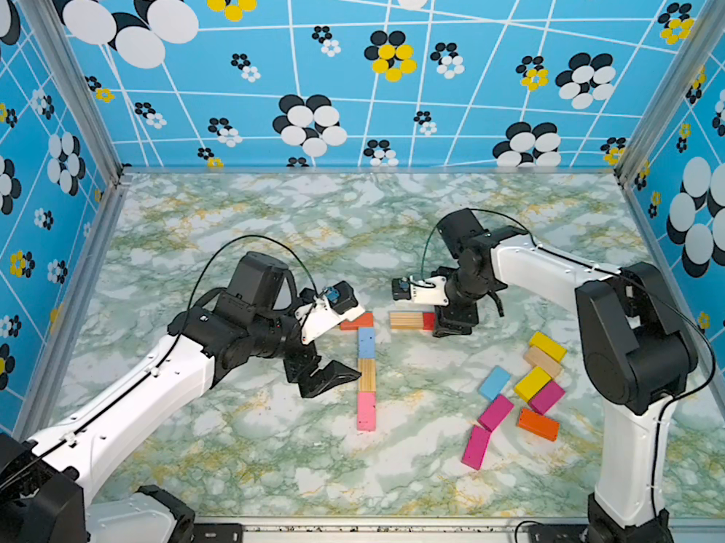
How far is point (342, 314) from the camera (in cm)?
69.4
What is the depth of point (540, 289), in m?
0.661
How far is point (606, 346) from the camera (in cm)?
53.9
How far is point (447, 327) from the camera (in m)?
0.891
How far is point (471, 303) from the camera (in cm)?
87.3
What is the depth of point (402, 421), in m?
0.875
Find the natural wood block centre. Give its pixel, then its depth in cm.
(400, 320), 97.6 cm
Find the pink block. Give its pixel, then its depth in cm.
(366, 402), 88.5 cm
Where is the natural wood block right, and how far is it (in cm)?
(535, 357), 93.3 cm
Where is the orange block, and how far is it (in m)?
(527, 418), 0.879 m
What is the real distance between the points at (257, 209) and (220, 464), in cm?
52.1
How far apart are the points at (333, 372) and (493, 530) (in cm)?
36.3
